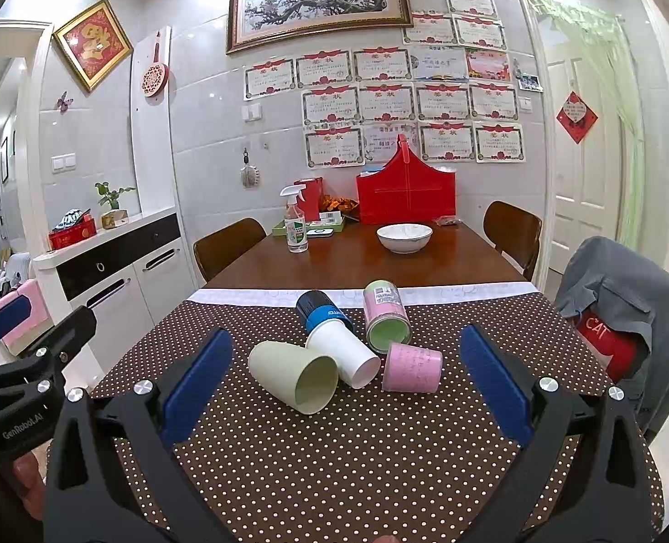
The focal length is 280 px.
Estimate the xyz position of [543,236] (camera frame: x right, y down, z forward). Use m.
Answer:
(1.177, -0.171, 1.257)

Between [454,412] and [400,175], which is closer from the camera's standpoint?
[454,412]

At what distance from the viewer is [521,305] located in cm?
46.5

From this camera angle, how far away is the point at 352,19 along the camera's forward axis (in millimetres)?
956

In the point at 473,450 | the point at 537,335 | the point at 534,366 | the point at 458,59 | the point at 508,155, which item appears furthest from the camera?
the point at 508,155

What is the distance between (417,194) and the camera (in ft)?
3.576

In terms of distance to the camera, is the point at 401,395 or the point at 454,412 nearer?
the point at 454,412

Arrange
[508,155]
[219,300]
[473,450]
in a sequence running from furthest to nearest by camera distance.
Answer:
[508,155] → [219,300] → [473,450]

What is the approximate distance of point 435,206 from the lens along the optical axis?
1.101 metres

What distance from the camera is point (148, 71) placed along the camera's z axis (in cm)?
110.7

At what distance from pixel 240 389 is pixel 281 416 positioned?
0.086 metres

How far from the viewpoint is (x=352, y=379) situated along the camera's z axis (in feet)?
1.114

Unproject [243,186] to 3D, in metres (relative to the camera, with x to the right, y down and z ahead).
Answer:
(-0.492, -0.444, 1.404)

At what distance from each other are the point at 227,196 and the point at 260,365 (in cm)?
131.6

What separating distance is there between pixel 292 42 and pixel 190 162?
88.3 cm

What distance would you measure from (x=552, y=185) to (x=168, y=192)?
87.26 inches

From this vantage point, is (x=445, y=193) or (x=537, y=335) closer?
(x=537, y=335)

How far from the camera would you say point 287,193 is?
869 mm

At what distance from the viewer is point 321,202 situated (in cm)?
128.6

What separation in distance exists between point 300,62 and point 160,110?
90.7 cm

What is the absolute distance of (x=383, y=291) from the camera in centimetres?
46.8

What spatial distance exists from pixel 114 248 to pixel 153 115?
2.893 feet

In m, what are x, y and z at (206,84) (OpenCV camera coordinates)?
(-0.735, -1.023, 1.192)
